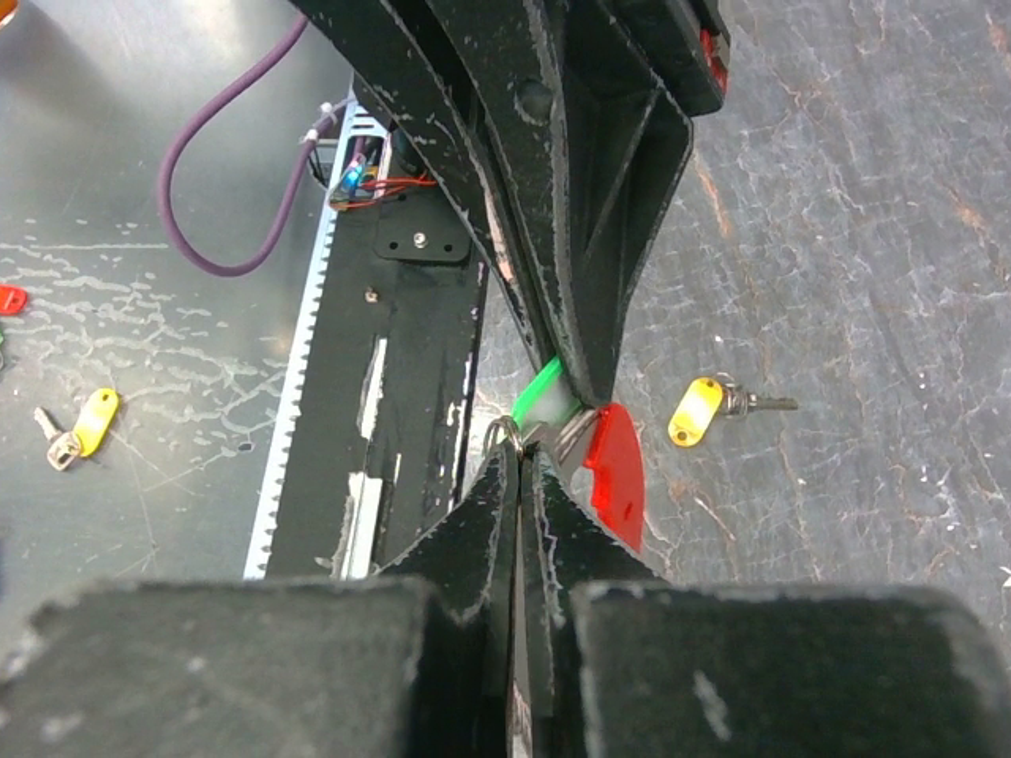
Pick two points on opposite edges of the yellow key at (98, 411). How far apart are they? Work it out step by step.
Physical size ~ 4.7 cm
Edges: (79, 453), (109, 389)
Apparent size = sqrt((109 - 79)**2 + (453 - 389)**2) = 71 px
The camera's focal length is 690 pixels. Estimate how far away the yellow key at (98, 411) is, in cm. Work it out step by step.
Distance = focal length * physical size / apparent size = 690 * 4.7 / 71 = 45.7 cm
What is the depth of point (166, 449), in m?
0.46
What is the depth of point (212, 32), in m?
0.58
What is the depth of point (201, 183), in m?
0.53
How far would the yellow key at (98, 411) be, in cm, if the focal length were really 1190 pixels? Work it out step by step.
Distance = focal length * physical size / apparent size = 1190 * 4.7 / 71 = 78.8 cm
